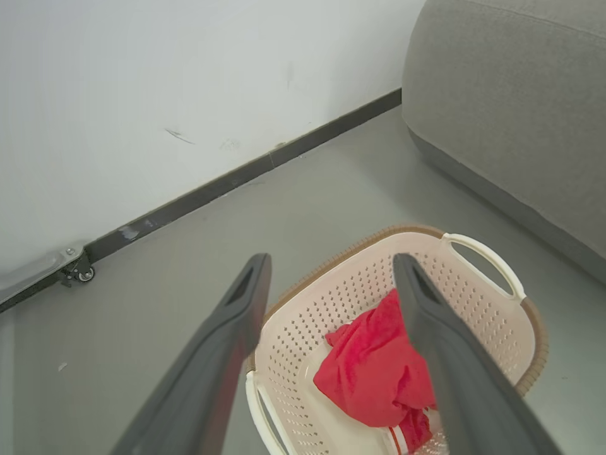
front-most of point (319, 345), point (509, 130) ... point (509, 130)
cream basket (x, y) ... (484, 249)
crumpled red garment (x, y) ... (374, 373)
